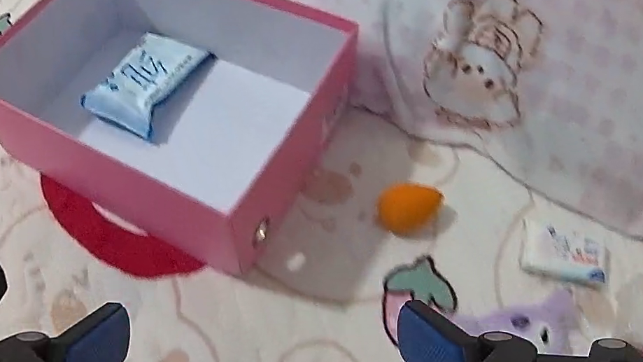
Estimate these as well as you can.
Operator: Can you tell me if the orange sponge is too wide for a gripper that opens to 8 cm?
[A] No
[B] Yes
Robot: [A]
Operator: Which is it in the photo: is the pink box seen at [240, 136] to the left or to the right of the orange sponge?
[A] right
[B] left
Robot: [B]
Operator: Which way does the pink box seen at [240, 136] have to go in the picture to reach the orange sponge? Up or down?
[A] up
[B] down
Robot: [B]
